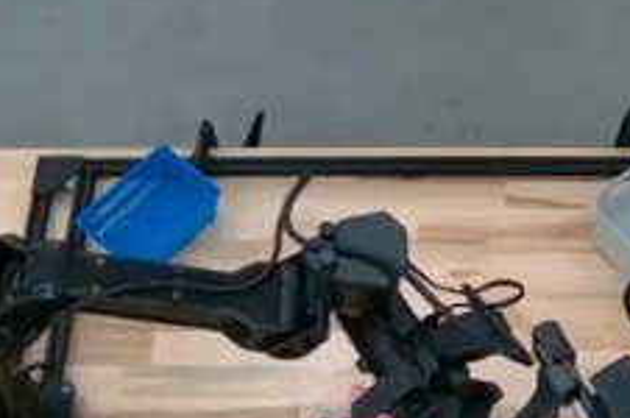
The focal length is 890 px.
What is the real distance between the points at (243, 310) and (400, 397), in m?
0.166
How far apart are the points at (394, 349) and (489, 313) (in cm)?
8.0
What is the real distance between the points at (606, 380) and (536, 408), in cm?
7.8
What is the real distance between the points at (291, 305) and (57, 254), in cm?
18.2
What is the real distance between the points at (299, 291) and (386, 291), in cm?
9.3
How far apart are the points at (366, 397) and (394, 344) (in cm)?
8.1
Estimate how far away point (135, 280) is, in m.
0.687
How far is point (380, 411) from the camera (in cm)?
61.7
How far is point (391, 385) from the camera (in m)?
0.616
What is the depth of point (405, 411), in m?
0.655
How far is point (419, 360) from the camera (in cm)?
68.1
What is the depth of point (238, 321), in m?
0.703
